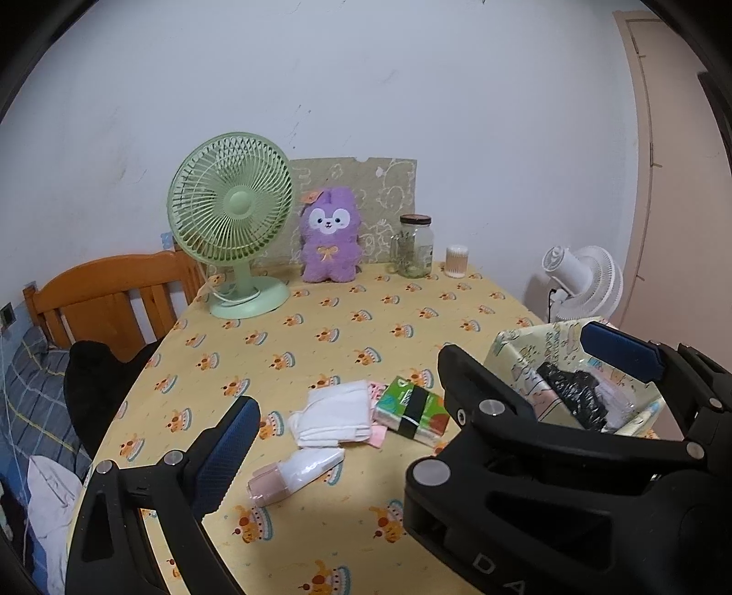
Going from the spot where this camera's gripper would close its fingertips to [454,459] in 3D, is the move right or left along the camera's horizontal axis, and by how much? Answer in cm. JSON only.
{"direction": "right", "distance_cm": 1.9}

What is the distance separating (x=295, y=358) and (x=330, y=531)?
0.246 m

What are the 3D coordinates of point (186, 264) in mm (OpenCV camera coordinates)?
(-469, -143, 604)

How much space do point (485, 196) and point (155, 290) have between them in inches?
37.98

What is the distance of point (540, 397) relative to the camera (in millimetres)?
184

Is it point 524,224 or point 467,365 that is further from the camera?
point 524,224

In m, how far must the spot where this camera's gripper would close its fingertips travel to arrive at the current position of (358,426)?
0.116

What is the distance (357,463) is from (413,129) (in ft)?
2.329

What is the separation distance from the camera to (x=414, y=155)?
616 millimetres

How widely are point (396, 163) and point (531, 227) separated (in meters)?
0.480

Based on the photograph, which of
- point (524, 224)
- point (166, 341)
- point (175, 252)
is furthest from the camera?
point (524, 224)

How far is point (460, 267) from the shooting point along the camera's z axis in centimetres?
65.0

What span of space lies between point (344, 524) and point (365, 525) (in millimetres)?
17

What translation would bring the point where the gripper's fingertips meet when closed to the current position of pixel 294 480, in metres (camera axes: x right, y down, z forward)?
(-0.064, 0.104, 0.079)

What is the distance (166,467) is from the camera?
6.1 cm

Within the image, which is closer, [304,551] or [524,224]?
[304,551]

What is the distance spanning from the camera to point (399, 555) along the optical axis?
159 millimetres

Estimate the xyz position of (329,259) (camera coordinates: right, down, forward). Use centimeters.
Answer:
(-8.5, -13.1, 59.5)

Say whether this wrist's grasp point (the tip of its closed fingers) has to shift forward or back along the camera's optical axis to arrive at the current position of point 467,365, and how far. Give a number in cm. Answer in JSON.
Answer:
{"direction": "back", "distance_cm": 4.2}

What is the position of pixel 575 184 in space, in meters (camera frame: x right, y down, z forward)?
(0.720, -0.475, 0.700)

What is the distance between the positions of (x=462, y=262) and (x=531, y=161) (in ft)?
1.442

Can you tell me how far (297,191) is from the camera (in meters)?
0.616

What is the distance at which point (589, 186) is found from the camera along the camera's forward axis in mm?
707

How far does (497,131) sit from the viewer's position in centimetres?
60.0

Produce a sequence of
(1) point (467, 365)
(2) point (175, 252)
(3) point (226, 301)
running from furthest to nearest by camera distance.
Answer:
(2) point (175, 252), (3) point (226, 301), (1) point (467, 365)

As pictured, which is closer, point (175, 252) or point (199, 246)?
point (199, 246)

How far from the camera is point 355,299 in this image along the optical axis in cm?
54.7
